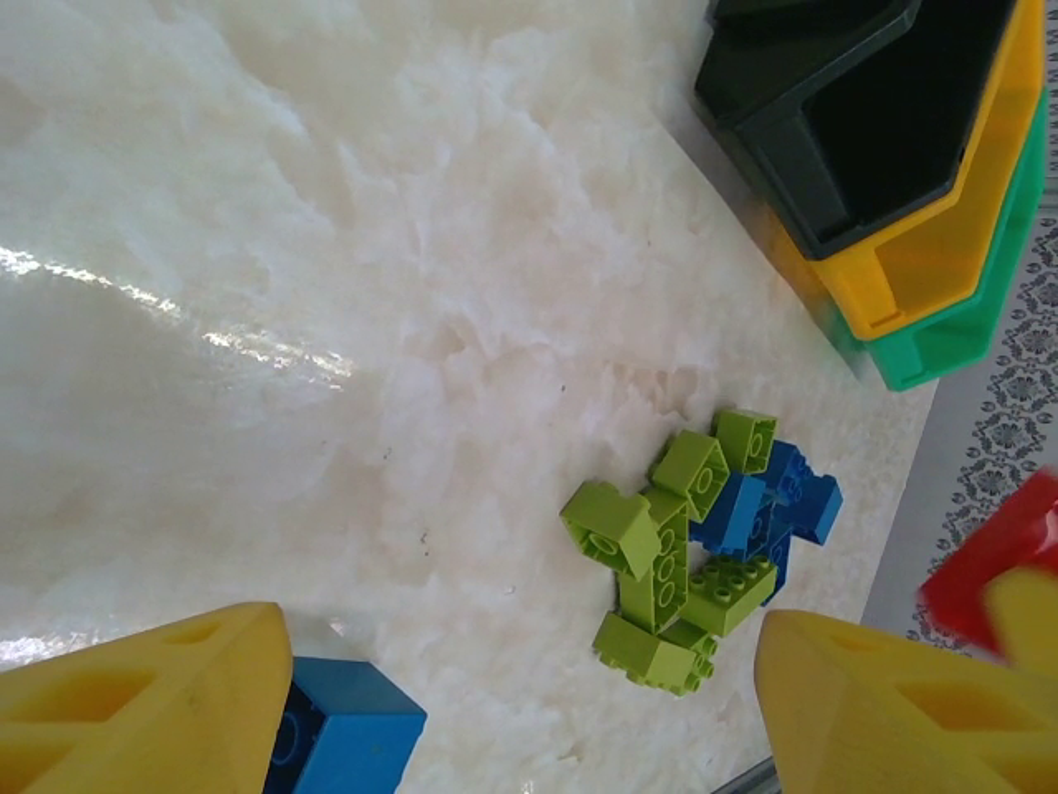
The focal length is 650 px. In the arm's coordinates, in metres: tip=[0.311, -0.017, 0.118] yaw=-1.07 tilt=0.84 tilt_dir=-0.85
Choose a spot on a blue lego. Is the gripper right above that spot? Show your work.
Blue lego: at (724, 530)
Where the gripper would land: (216, 455)
Error right in the picture: about 0.227 m
Error up in the picture: about -0.093 m
Picture right, in the arm's axes = (cos(yaw), sin(yaw)) = (cos(-1.07), sin(-1.07)) = (0.480, -0.877)
Picture up, in the arm's axes = (-sin(yaw), cos(yaw)) = (0.877, 0.480)
Move = error right * picture right + error up * picture up = 0.227 * (0.480, -0.877) + (-0.093) * (0.877, 0.480) = (0.027, -0.244) m
Target = tip + move = (0.311, -0.017) + (0.027, -0.244) = (0.338, -0.261) m
Distance to move = sqrt(0.027^2 + (-0.244)^2) = 0.245 m
Lined up (within 0.02 m)? 0.245 >= 0.02, so no
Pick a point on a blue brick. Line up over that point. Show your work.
Blue brick: at (814, 516)
Where the gripper would land: (216, 455)
Error right in the picture: about 0.366 m
Error up in the picture: about -0.137 m
Picture right, in the arm's axes = (cos(yaw), sin(yaw)) = (cos(-1.07), sin(-1.07)) = (0.480, -0.877)
Picture up, in the arm's axes = (-sin(yaw), cos(yaw)) = (0.877, 0.480)
Move = error right * picture right + error up * picture up = 0.366 * (0.480, -0.877) + (-0.137) * (0.877, 0.480) = (0.056, -0.387) m
Target = tip + move = (0.311, -0.017) + (0.056, -0.387) = (0.367, -0.404) m
Distance to move = sqrt(0.056^2 + (-0.387)^2) = 0.391 m
Lined up before the move (within 0.02 m)? 0.391 >= 0.02, so no
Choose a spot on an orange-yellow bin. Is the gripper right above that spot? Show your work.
Orange-yellow bin: at (919, 265)
Where the gripper would land: (216, 455)
Error right in the picture: about 0.412 m
Error up in the picture: about 0.029 m
Picture right, in the arm's axes = (cos(yaw), sin(yaw)) = (cos(-1.07), sin(-1.07)) = (0.480, -0.877)
Picture up, in the arm's axes = (-sin(yaw), cos(yaw)) = (0.877, 0.480)
Move = error right * picture right + error up * picture up = 0.412 * (0.480, -0.877) + 0.029 * (0.877, 0.480) = (0.223, -0.347) m
Target = tip + move = (0.311, -0.017) + (0.223, -0.347) = (0.534, -0.364) m
Distance to move = sqrt(0.223^2 + (-0.347)^2) = 0.412 m
Lined up (within 0.02 m)? 0.412 >= 0.02, so no
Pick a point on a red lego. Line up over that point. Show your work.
Red lego: at (1019, 536)
Where the gripper would land: (216, 455)
Error right in the picture: about 0.182 m
Error up in the picture: about -0.037 m
Picture right, in the arm's axes = (cos(yaw), sin(yaw)) = (cos(-1.07), sin(-1.07)) = (0.480, -0.877)
Picture up, in the arm's axes = (-sin(yaw), cos(yaw)) = (0.877, 0.480)
Move = error right * picture right + error up * picture up = 0.182 * (0.480, -0.877) + (-0.037) * (0.877, 0.480) = (0.055, -0.177) m
Target = tip + move = (0.311, -0.017) + (0.055, -0.177) = (0.366, -0.194) m
Distance to move = sqrt(0.055^2 + (-0.177)^2) = 0.185 m
Lined up before the move (within 0.02 m)? 0.185 >= 0.02, so no
